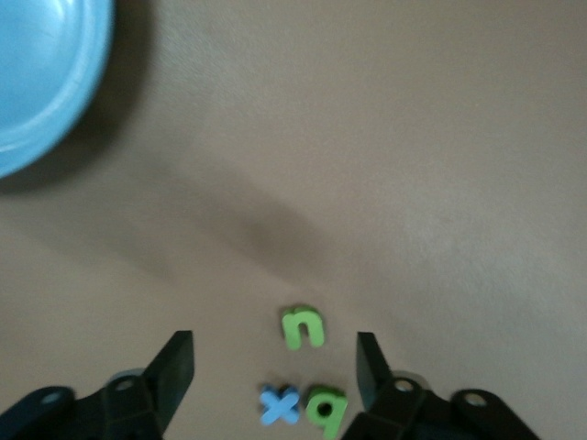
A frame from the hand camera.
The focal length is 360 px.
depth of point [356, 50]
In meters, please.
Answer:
About 0.191 meters.
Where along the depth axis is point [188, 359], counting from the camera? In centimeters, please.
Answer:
14.9 centimeters or so.
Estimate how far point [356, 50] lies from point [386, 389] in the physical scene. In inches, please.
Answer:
Estimated: 6.5 inches.
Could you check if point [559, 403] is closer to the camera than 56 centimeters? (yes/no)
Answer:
Yes
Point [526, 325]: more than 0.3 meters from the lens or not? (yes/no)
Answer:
No
